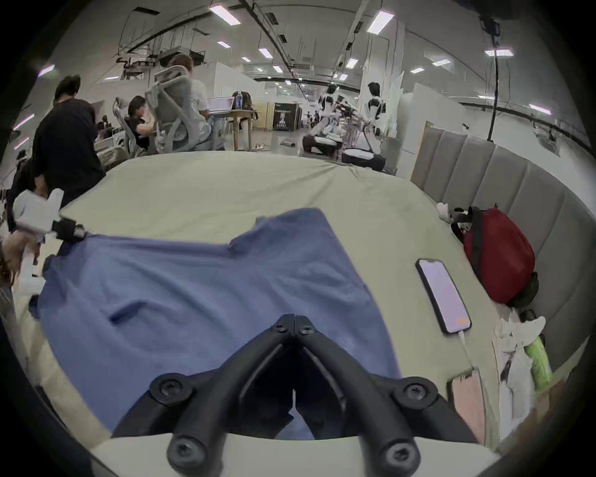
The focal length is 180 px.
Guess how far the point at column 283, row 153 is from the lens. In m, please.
3.110 m
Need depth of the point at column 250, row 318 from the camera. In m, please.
0.180 m
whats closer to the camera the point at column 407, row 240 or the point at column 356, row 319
the point at column 356, row 319
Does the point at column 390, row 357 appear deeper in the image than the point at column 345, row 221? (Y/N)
N
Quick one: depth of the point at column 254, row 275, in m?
0.227 m
